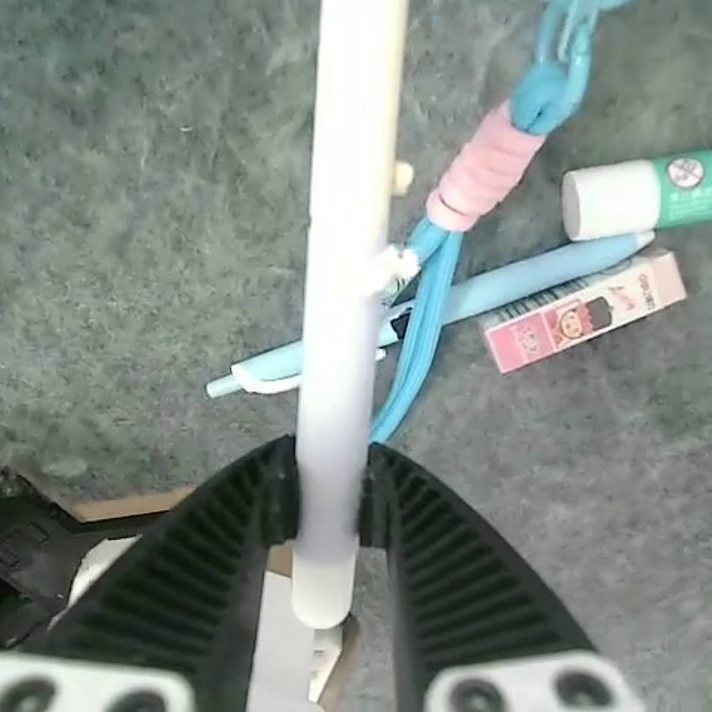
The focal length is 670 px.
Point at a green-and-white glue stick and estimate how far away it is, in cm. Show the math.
Position in the image: (702, 183)
Opposite edges: (696, 152), (706, 219)
Size in pixels = √((706 - 696)² + (219 - 152)²) = 68 px
True size ≈ 1.9 cm
Depth = focal length · true size / size in pixels = 670 · 1.9 / 68 = 18.7 cm
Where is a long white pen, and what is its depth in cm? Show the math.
Position in the image: (346, 269)
Opposite edges: (304, 311), (379, 315)
Size in pixels = √((379 - 304)² + (315 - 311)²) = 75 px
True size ≈ 1.3 cm
Depth = focal length · true size / size in pixels = 670 · 1.3 / 75 = 11.6 cm
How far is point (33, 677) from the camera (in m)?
0.072
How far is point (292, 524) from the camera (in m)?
0.126
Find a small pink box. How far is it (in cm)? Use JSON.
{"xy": [583, 312], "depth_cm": 20.1}
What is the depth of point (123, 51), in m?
0.185
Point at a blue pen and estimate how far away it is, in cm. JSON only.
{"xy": [524, 289], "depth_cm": 20.3}
